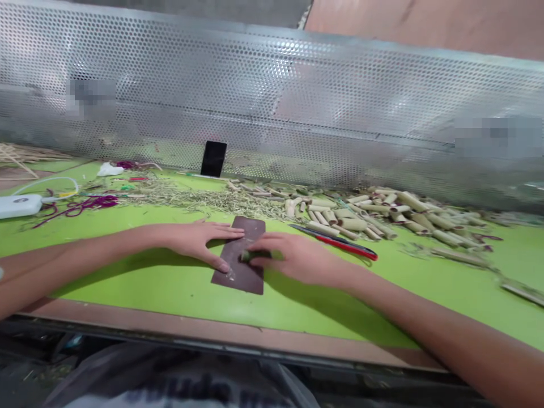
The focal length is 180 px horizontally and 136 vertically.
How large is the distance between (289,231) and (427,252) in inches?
12.29

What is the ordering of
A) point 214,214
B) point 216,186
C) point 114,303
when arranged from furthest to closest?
1. point 216,186
2. point 214,214
3. point 114,303

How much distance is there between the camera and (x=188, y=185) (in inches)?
21.12

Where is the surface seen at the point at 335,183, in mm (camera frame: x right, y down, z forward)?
(249, -113, 852)

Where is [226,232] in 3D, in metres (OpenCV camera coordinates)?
(-0.084, 0.072, 0.330)

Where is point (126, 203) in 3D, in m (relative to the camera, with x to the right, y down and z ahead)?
(-0.341, -0.001, 0.354)

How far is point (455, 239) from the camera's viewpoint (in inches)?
23.12

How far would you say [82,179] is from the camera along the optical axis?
37.9 centimetres

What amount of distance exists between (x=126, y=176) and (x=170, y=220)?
32.1cm

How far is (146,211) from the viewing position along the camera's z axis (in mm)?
349

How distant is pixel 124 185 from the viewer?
0.418 m

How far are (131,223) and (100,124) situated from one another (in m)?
0.792

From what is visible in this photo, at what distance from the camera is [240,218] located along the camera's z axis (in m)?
0.432

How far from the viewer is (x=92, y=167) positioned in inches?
18.57

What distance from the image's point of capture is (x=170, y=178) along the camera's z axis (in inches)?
21.68

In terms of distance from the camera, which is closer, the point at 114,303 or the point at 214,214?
the point at 114,303

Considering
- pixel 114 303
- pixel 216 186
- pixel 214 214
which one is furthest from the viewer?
pixel 216 186

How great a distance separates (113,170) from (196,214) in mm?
351

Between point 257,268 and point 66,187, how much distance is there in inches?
21.49

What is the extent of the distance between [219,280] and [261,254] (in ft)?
0.299

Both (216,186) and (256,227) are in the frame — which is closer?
(256,227)

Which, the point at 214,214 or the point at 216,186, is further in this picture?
the point at 216,186

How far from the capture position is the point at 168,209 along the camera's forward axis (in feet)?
1.247
